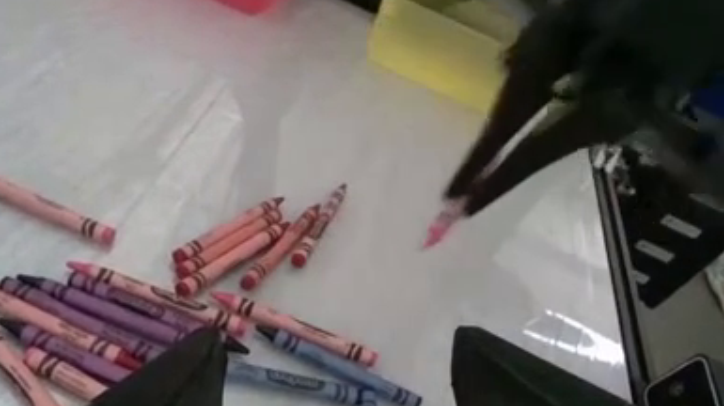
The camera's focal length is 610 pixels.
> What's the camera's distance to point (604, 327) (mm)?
429 mm
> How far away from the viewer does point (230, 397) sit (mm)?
268 mm
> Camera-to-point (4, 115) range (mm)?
347 mm
